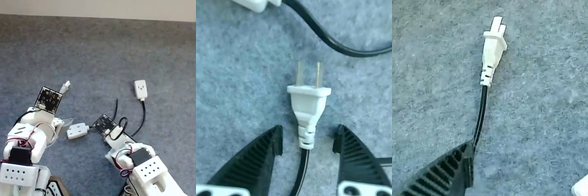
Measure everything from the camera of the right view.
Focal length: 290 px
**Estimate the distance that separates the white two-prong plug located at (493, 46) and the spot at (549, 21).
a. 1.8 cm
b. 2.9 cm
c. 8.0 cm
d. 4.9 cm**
d.

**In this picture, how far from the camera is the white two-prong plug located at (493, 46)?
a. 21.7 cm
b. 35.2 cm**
a.

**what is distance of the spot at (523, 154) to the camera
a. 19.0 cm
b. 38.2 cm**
a.

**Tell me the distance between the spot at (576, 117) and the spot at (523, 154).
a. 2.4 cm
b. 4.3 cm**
b.

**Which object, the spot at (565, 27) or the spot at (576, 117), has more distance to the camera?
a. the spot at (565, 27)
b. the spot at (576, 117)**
a.

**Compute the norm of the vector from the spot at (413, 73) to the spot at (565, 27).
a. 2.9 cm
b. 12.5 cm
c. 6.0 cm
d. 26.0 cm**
b.

